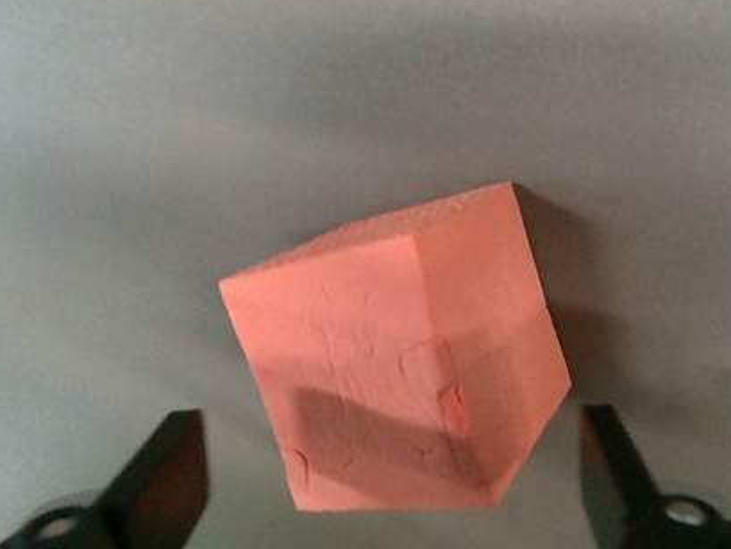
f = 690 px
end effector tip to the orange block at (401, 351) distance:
1.4 in.
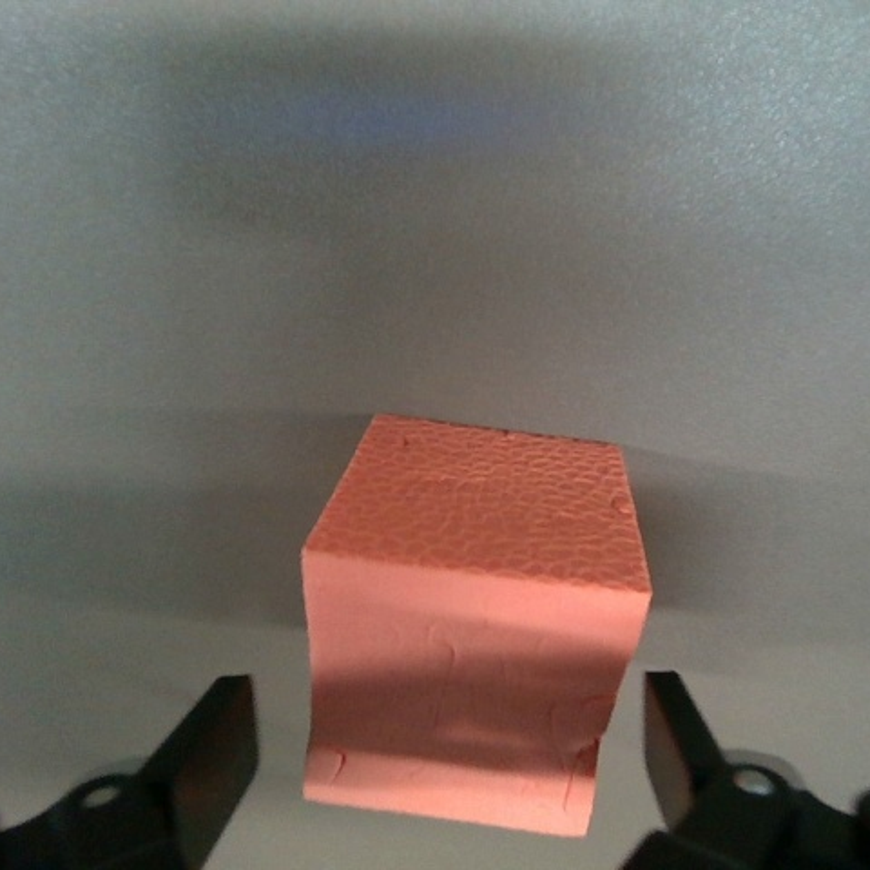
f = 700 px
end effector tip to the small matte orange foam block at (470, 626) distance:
1.9 in.
